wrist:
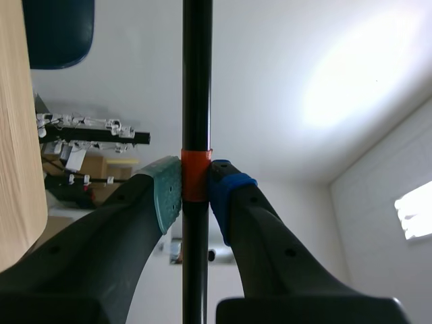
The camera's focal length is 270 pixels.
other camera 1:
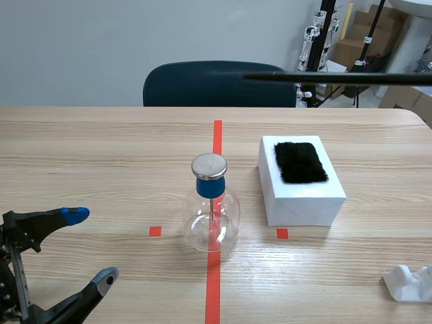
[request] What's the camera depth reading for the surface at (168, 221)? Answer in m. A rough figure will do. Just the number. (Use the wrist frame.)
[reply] 0.1
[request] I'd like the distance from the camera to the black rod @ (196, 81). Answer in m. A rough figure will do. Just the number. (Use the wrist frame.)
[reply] 0.1
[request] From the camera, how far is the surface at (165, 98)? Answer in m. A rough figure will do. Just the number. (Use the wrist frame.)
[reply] 1.7
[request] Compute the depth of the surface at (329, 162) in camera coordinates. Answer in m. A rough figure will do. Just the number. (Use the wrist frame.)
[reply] 2.5
